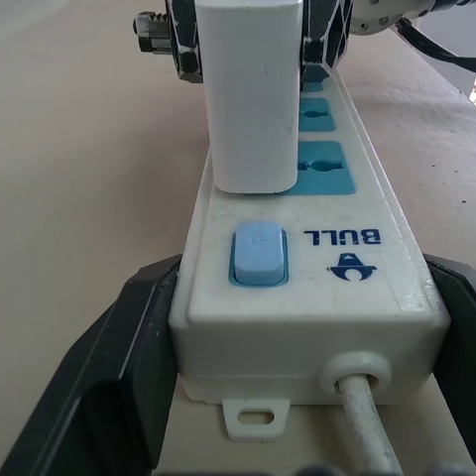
1. Do you know how wide the blue switch is, in inches?
0.5 inches.
2. Depth to the charger, please. (Unit: inches)
3.4 inches.
3. If you stretched a string from the blue switch straight to the charger, how long would it be, in inches?
1.4 inches.
